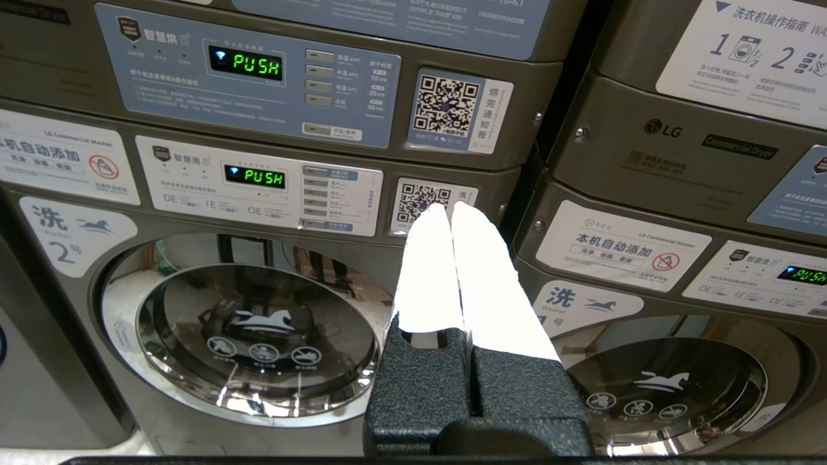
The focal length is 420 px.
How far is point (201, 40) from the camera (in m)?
0.395
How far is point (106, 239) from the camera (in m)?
0.571
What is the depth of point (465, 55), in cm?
41.0
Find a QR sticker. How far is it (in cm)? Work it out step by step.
Location: (446, 97)
Edges: (416, 101), (473, 111)
Size in pixels = √((473 − 416)² + (111 − 101)²) = 58 px
True size ≈ 6.3 cm
Depth = focal length × true size ÷ size in pixels = 420 × 6.3 ÷ 58 = 45.6 cm
